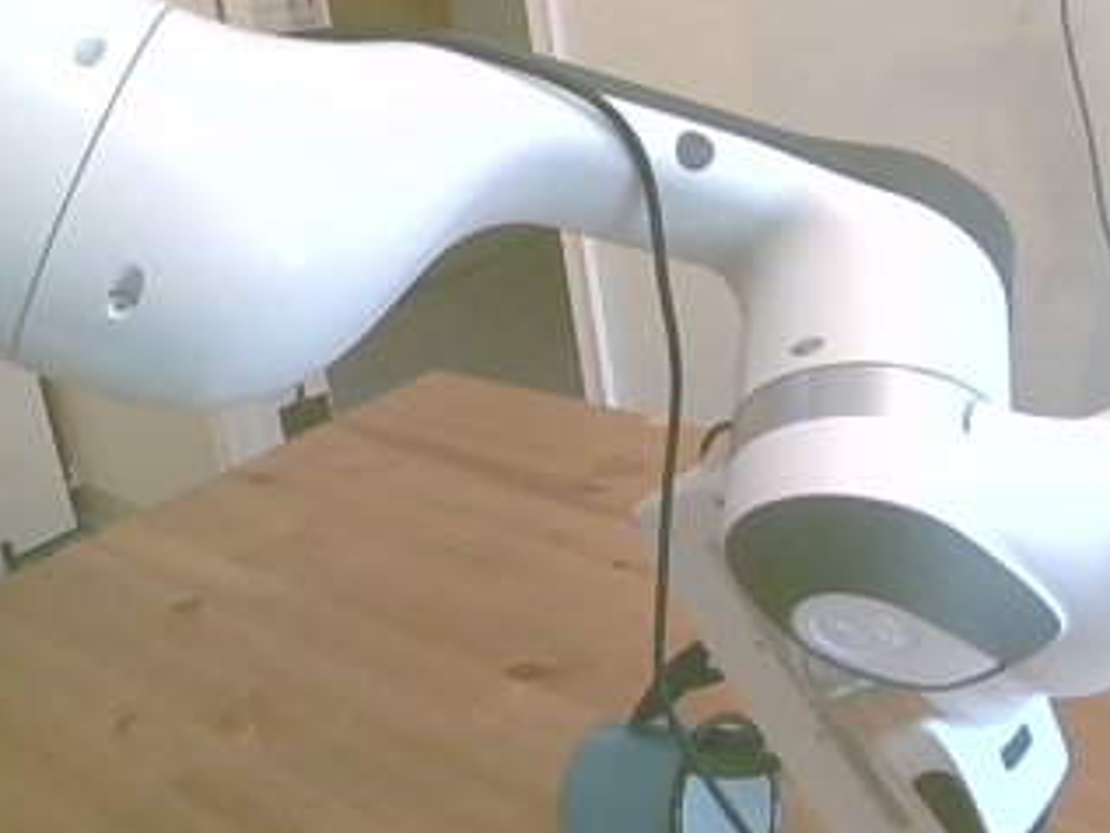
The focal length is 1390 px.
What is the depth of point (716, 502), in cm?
57.8
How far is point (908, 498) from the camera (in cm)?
41.2
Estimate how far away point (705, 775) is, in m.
0.649
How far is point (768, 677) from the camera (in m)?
0.589
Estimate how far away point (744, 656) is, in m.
0.595
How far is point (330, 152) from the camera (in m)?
0.370
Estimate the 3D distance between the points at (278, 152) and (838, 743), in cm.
36.1
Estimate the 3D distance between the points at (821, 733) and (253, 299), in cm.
34.2
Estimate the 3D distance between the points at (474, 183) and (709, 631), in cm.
27.9
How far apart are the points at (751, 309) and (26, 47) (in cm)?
25.2
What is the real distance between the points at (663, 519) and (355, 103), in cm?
28.5
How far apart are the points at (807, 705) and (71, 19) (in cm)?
40.1
